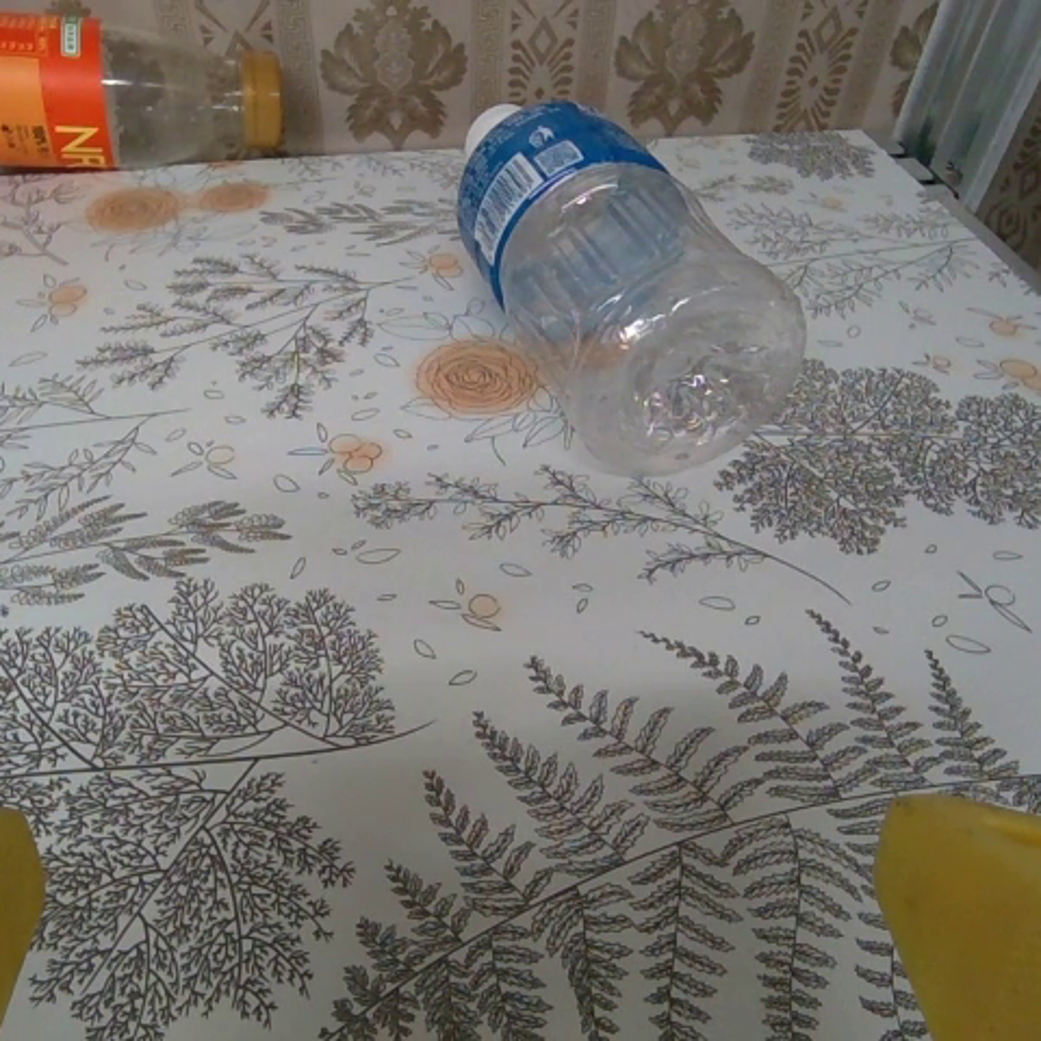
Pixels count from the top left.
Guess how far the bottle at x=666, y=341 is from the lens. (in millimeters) The camera is 219 millimeters from the bottle at x=666, y=341.
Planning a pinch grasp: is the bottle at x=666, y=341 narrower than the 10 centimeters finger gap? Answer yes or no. Yes
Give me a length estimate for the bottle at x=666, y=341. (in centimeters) Probably 12.4 centimeters.
